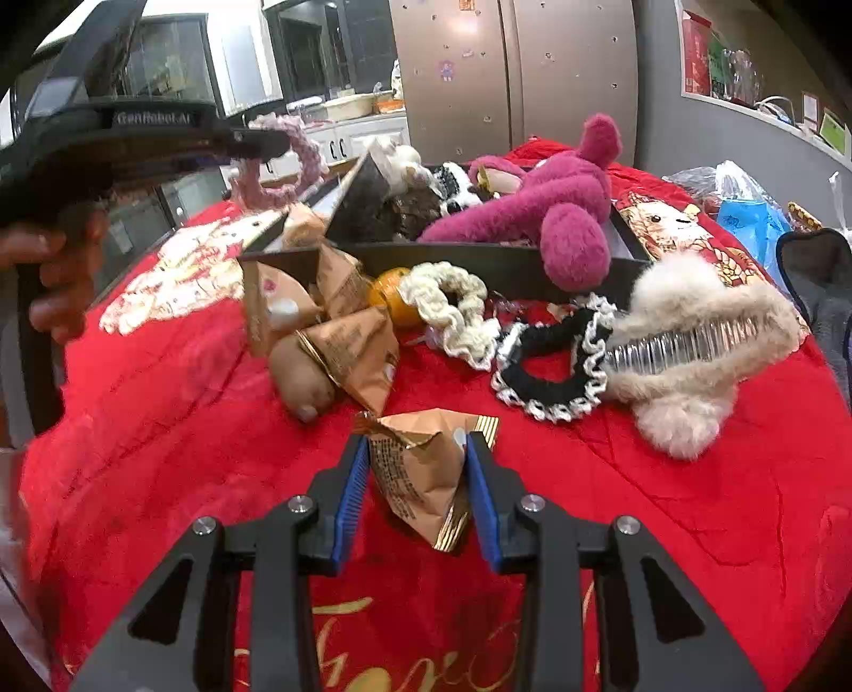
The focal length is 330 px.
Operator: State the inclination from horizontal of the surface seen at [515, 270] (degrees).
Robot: 90 degrees
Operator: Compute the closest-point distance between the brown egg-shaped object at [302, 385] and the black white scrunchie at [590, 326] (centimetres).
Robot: 7.9 cm
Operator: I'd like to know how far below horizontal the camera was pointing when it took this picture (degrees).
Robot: 44 degrees
